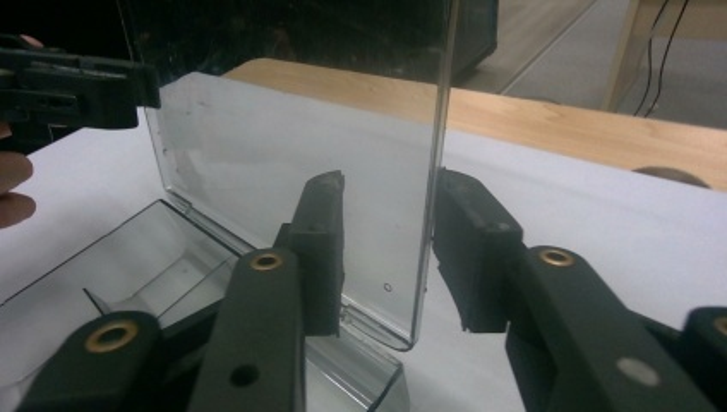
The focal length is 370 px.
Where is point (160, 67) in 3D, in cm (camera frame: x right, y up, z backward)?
(-9.9, 6.7, -18.1)

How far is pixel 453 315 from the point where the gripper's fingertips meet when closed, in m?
0.094

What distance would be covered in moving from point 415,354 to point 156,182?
0.271m

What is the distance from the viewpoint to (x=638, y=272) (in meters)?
0.183

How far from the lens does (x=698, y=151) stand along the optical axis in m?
0.263

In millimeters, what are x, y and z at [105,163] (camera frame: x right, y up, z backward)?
(-256, 42, -369)

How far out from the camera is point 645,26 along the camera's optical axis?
1088mm

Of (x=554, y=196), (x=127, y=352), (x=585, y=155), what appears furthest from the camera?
(x=585, y=155)

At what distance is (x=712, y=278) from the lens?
0.569ft

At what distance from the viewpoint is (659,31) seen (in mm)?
1064

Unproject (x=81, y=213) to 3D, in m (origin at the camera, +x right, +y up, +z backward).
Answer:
(-0.236, -0.007, -0.310)

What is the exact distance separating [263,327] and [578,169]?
0.250 m

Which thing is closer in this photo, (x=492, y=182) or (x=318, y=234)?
(x=318, y=234)

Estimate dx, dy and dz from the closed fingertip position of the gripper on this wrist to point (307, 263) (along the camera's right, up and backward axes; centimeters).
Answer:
(-2.0, -0.5, 3.8)

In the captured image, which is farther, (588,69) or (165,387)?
(588,69)

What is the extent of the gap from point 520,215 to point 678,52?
1.719 m

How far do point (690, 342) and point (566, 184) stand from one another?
197mm

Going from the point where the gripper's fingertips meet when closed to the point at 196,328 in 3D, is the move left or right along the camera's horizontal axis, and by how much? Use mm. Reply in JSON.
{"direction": "left", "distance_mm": 37}

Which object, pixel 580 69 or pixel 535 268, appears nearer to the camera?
pixel 535 268

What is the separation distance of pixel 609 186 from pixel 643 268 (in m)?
0.063

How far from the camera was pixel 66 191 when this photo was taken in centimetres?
34.1

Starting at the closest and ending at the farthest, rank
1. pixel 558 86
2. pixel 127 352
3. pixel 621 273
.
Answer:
pixel 127 352 < pixel 621 273 < pixel 558 86

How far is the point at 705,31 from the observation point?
996mm

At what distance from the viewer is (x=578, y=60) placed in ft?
5.825

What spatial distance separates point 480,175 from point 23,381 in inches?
11.48

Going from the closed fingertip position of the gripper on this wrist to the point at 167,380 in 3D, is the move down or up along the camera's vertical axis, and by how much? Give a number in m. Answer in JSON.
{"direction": "down", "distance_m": 0.020}

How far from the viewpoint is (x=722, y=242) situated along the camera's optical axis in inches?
7.32
